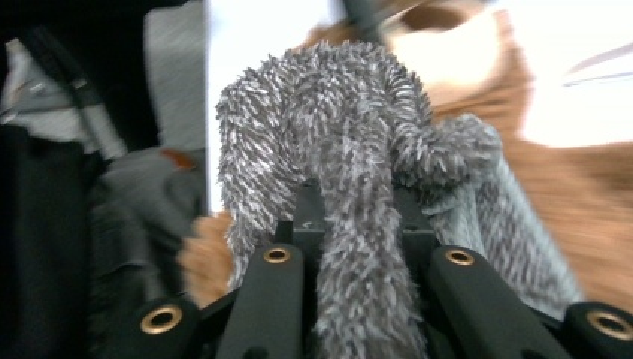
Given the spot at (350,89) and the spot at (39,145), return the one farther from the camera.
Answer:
the spot at (39,145)
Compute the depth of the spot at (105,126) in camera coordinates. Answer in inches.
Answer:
42.8 inches
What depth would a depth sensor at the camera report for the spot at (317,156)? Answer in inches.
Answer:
3.6 inches
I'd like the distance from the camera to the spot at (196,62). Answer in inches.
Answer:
48.7 inches
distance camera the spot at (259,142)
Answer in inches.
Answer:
4.1 inches
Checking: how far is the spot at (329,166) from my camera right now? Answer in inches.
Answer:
3.4 inches
